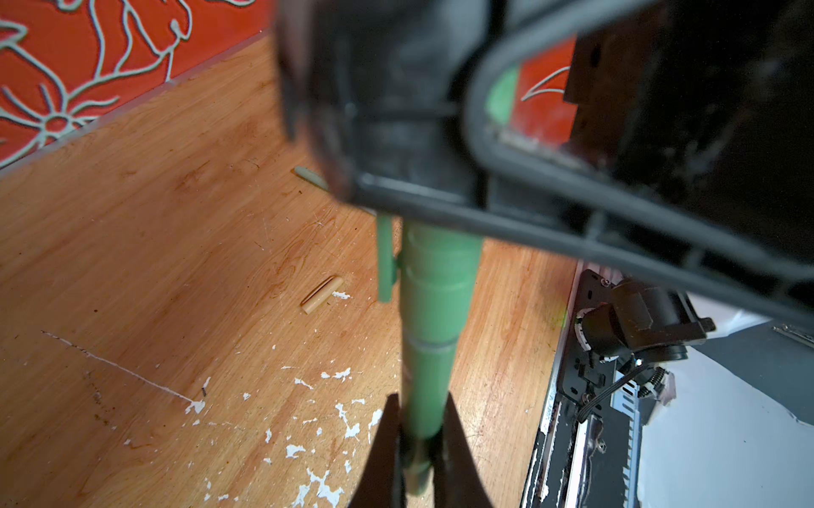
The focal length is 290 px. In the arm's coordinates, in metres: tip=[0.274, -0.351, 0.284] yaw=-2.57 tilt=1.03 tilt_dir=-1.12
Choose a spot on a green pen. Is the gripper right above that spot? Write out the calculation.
Green pen: pixel (430, 378)
Going straight down, the gripper lands at: (412, 406)
Offset right in the image ~ -0.004 m
Offset up in the image ~ 0.003 m
Image right, in the arm's axes = (cos(yaw), sin(yaw)) = (cos(-2.57), sin(-2.57)) = (-0.841, -0.541)
Image up, in the arm's axes = (-sin(yaw), cos(yaw)) = (0.541, -0.841)
Move = offset right * image right + offset up * image up = -0.004 * (-0.841, -0.541) + 0.003 * (0.541, -0.841) = (0.005, 0.000) m
Target = tip + move = (0.274, -0.351) + (0.005, 0.000) = (0.279, -0.351) m
Distance to move = sqrt(0.005**2 + 0.000**2) = 0.005 m
Lined up (within 0.02 m)? 0.005 < 0.02, so yes
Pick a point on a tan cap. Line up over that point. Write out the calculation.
Tan cap: pixel (322, 294)
Going straight down, the gripper lands at: (412, 406)
Offset right in the image ~ -0.064 m
Offset up in the image ~ 0.132 m
Image right, in the arm's axes = (cos(yaw), sin(yaw)) = (cos(-2.57), sin(-2.57)) = (-0.841, -0.541)
Image up, in the arm's axes = (-sin(yaw), cos(yaw)) = (0.541, -0.841)
Move = offset right * image right + offset up * image up = -0.064 * (-0.841, -0.541) + 0.132 * (0.541, -0.841) = (0.125, -0.076) m
Target = tip + move = (0.274, -0.351) + (0.125, -0.076) = (0.399, -0.427) m
Distance to move = sqrt(0.125**2 + (-0.076)**2) = 0.146 m
Lined up to begin with (within 0.02 m)? 0.146 >= 0.02, so no
